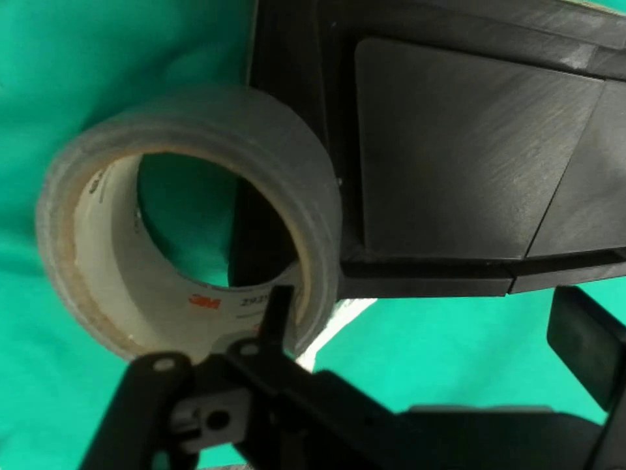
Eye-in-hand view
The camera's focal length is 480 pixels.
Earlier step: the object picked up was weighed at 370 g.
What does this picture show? A robot gripper is in front of a grey roll of tape that leans on a black, angular object, with bright green fabric underneath.
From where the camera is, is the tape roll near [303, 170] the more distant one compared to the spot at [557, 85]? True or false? False
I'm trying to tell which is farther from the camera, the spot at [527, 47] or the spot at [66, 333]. That's the spot at [66, 333].
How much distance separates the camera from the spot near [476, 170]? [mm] The spot near [476, 170] sits about 206 mm away.
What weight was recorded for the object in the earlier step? 370 g
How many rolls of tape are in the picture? One
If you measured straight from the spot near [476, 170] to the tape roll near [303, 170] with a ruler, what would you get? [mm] 103 mm
